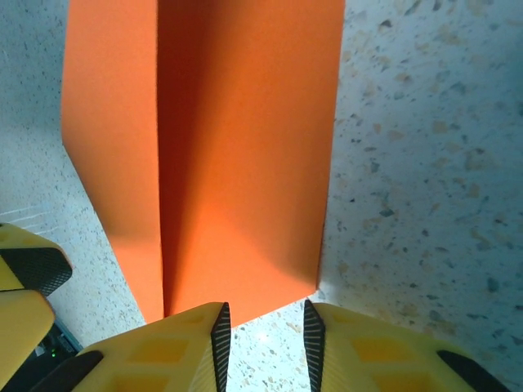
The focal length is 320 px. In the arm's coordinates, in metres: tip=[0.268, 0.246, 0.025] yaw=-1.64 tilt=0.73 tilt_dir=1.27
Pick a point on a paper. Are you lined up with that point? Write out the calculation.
Paper: at (221, 147)
Going straight down, the gripper lands at: (300, 292)
Error right in the picture ≈ -0.031 m
Error up in the picture ≈ 0.046 m
Picture right, in the arm's axes = (cos(yaw), sin(yaw)) = (cos(-1.64), sin(-1.64)) = (-0.069, -0.998)
Picture up, in the arm's axes = (-sin(yaw), cos(yaw)) = (0.998, -0.069)
Move = error right · picture right + error up · picture up = -0.031 · (-0.069, -0.998) + 0.046 · (0.998, -0.069) = (0.048, 0.028) m
Goal = tip + move = (0.268, 0.246) + (0.048, 0.028) = (0.316, 0.274) m
Length of the move = √(0.048² + 0.028²) = 0.056 m
Lined up (within 0.02 m)? 0.056 ≥ 0.02, so no
